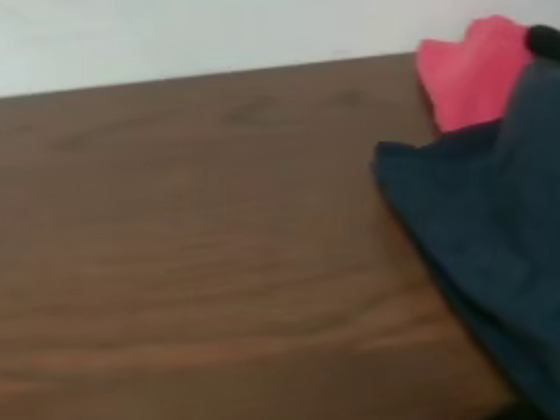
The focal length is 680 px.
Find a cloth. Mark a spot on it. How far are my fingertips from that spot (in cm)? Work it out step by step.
Where the fingertips would meet: pixel (290, 403), depth: about 9.5 cm
Cloth: pixel (471, 71), depth: about 48.7 cm
Forward = object depth - fingertip depth = 48.7 - 9.5 = 39.2 cm
Right of the fingertips: about 13.0 cm
Down from the fingertips: about -9.5 cm
Straight-line distance = sqrt(forward^2 + right^2 + down^2) = sqrt(39.2^2 + 13.0^2 + (-9.5)^2) = 42.4 cm
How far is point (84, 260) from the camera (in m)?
0.388
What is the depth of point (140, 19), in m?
0.580
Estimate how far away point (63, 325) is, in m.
0.344
